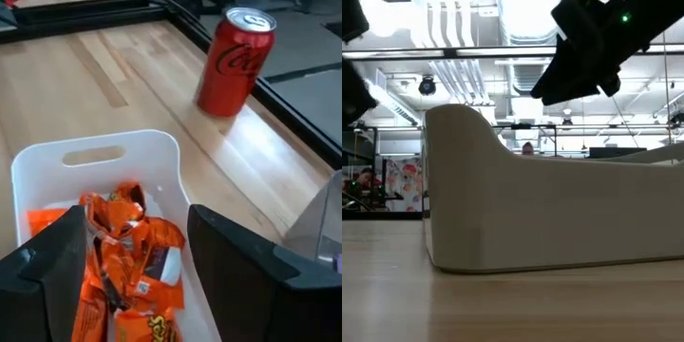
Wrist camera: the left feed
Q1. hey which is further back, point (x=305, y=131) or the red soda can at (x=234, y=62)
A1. Point (x=305, y=131).

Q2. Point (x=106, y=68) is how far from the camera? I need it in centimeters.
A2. 45.7 centimeters.

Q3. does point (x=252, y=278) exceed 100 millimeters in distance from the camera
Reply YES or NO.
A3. NO.

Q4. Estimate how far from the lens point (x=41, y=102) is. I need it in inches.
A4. 15.0 inches.

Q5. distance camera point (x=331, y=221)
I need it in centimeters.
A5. 35.6 centimeters.

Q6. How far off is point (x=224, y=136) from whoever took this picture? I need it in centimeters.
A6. 41.2 centimeters.

